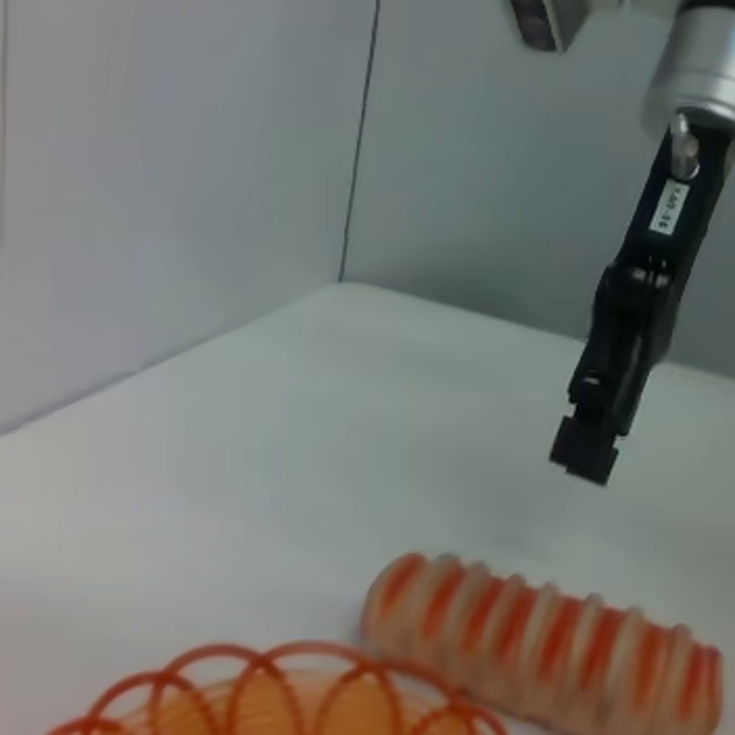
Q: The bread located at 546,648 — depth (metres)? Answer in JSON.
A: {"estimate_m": 0.472}
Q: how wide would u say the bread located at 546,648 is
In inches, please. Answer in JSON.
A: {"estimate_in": 2.0}
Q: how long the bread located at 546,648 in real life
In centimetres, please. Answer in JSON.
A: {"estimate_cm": 13.7}
